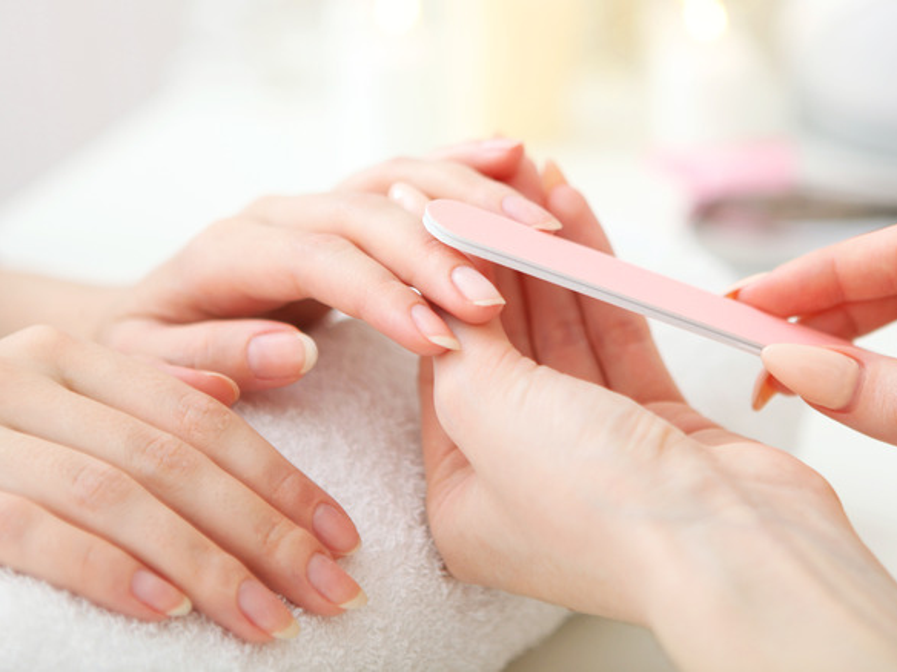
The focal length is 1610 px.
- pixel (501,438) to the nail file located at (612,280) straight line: 4.4 centimetres.
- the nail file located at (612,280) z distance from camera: 34.5 centimetres.
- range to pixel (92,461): 32.4 centimetres.
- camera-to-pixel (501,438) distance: 32.6 centimetres.
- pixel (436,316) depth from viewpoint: 34.7 centimetres.
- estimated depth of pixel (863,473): 45.4 centimetres.
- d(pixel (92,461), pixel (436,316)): 7.7 centimetres.
